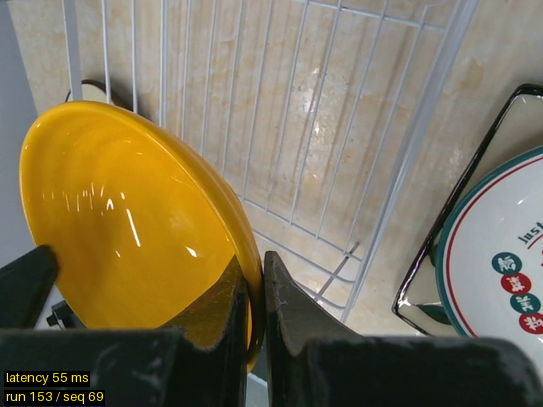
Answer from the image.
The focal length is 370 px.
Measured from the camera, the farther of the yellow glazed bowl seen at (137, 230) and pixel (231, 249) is the yellow glazed bowl seen at (137, 230).
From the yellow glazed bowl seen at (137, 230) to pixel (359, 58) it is 218 millimeters.
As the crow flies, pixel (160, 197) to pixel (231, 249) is 43 millimeters.
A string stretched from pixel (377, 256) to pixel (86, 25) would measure 464 millimeters.
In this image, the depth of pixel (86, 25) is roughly 477 millimeters.
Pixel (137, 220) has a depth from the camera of 178 millimeters.
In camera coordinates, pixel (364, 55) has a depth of 289 millimeters.
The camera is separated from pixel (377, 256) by 343 millimeters.
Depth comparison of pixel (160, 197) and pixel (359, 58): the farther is pixel (359, 58).
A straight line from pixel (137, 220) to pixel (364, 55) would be 217 millimeters long.
